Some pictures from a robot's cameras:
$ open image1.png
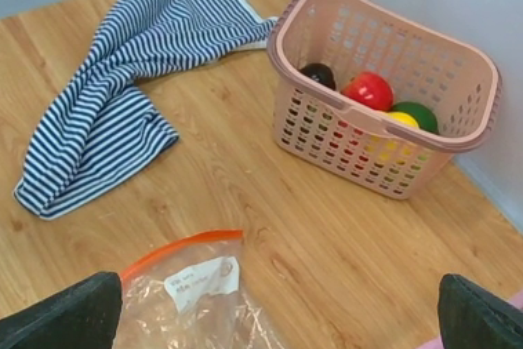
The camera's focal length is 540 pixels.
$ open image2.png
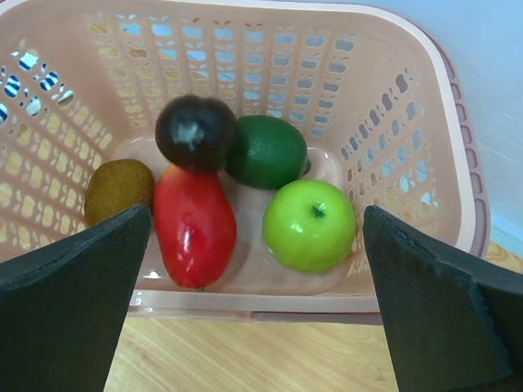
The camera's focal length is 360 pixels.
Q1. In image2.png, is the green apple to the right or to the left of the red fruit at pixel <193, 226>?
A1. right

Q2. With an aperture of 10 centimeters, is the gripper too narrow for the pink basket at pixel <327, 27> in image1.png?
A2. yep

